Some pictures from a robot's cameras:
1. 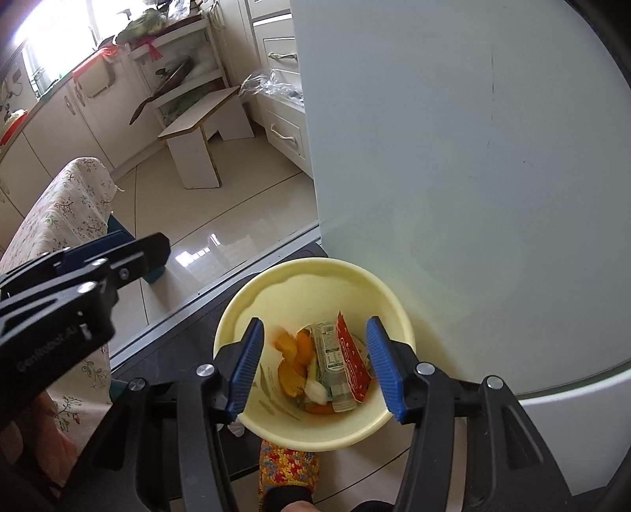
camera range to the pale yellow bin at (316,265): 291 mm
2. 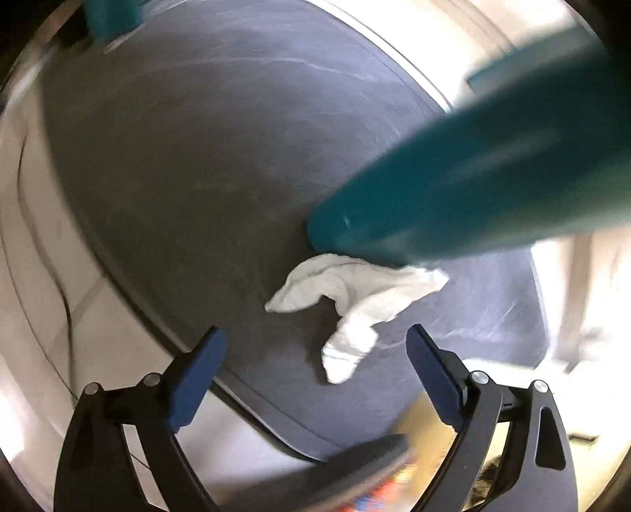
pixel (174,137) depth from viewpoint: 133 mm
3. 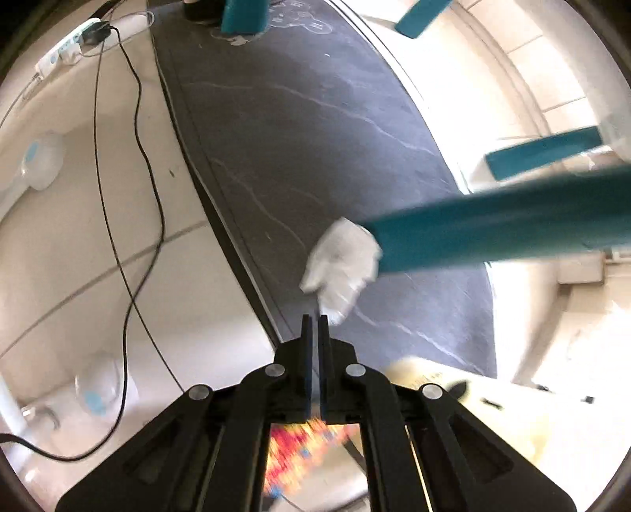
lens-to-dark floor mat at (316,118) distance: 252 mm
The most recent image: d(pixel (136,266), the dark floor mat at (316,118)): 251 mm
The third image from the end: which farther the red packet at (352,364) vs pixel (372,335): The red packet at (352,364)
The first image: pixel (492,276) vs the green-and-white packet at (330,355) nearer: Pixel (492,276)
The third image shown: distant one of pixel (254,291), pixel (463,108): Pixel (463,108)
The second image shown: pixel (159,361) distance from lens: 119 mm
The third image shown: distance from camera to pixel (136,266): 177 mm
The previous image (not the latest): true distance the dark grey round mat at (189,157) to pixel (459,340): 258 mm
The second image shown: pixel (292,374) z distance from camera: 143 mm
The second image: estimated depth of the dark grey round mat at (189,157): 136 mm
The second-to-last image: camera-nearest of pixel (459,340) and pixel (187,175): Pixel (187,175)
